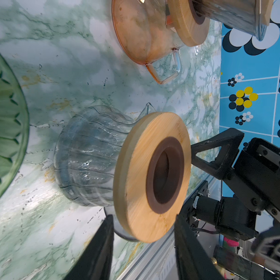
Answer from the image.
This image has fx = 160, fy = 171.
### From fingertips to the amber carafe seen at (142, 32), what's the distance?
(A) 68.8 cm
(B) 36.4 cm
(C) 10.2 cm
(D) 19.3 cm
D

